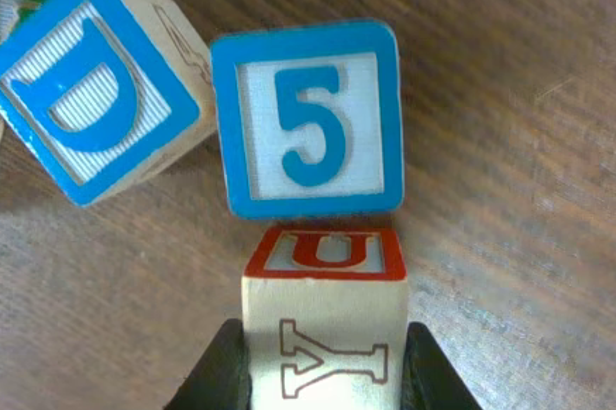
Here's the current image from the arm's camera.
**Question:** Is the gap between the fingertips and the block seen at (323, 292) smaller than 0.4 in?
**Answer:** No

